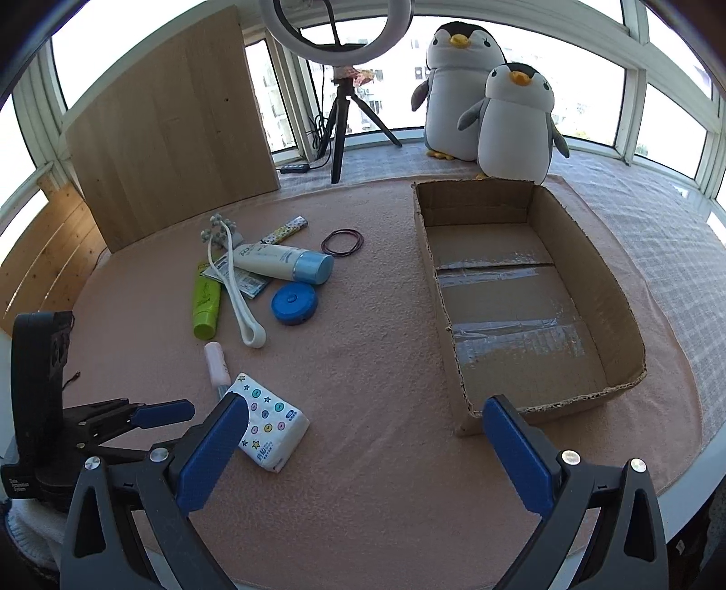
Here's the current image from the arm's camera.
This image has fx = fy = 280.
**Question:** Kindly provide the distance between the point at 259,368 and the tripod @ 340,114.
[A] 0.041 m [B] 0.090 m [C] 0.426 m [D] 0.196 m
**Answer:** [C] 0.426 m

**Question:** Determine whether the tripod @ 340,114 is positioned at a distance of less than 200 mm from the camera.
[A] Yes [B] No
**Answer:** [B] No

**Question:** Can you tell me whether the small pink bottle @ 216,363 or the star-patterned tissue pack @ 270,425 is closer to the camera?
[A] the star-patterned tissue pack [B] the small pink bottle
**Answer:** [A] the star-patterned tissue pack

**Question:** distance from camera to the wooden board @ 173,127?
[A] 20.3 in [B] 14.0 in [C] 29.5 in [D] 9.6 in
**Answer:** [B] 14.0 in

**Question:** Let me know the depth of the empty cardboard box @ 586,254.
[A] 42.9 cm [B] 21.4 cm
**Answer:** [B] 21.4 cm

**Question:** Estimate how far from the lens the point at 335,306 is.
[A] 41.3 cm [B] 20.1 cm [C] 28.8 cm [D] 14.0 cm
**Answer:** [C] 28.8 cm

